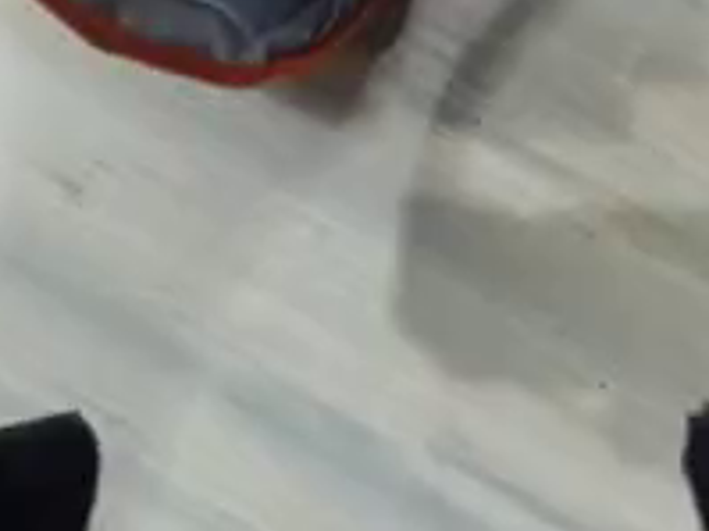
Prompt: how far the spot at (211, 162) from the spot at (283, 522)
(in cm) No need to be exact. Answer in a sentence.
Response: The distance is about 12cm.

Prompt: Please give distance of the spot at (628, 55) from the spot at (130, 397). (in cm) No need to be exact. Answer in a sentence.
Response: They're about 19cm apart.

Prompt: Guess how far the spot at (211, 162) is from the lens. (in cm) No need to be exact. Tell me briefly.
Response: 38cm.

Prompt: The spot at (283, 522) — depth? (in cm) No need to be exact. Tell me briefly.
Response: Maybe 41cm.

